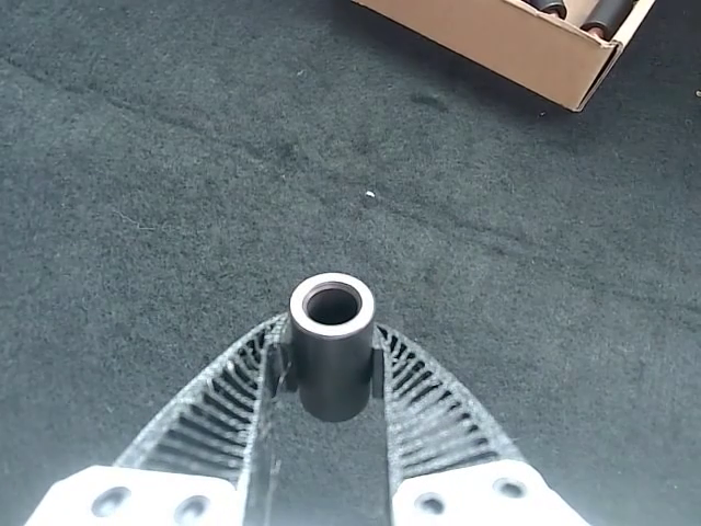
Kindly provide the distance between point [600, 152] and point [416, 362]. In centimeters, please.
about 18.1 cm
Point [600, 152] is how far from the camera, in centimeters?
about 23.9 cm
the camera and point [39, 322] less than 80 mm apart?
no
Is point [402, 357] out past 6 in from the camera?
no
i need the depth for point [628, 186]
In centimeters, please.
about 22.9 cm
